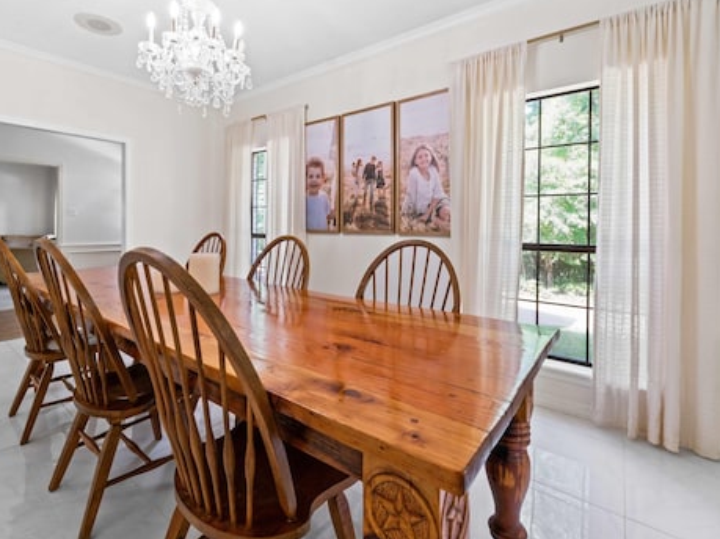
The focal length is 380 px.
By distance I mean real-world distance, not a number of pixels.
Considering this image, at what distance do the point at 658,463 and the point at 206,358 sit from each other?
7.06ft

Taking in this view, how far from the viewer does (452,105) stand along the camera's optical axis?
2649mm

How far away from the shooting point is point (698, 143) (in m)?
1.96

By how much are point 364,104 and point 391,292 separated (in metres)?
1.60

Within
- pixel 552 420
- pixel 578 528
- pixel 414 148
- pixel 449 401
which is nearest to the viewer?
pixel 449 401

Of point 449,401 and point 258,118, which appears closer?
point 449,401

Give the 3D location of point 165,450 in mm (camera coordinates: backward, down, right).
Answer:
(-1857, 897, -982)

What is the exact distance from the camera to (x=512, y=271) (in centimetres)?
248

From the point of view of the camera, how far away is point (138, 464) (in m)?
1.73

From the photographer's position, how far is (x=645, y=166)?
82.6 inches

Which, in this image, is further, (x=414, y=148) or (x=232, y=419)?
(x=414, y=148)

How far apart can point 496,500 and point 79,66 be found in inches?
174

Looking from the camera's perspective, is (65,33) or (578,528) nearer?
(578,528)

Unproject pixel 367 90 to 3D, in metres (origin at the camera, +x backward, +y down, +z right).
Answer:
(-3.13, -1.53, 0.05)

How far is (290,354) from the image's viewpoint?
3.41 feet

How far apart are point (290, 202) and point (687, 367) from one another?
298cm

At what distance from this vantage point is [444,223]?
280 cm

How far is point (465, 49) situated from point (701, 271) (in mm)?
1915

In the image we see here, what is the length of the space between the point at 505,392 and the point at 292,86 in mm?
3627

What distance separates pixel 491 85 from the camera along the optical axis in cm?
248

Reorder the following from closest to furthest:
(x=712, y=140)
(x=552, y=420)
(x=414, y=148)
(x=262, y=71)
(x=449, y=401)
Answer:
(x=449, y=401), (x=712, y=140), (x=552, y=420), (x=414, y=148), (x=262, y=71)

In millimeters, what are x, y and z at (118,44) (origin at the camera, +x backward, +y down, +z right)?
(-2856, -1873, -2016)

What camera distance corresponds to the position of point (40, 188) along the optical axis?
7933 millimetres
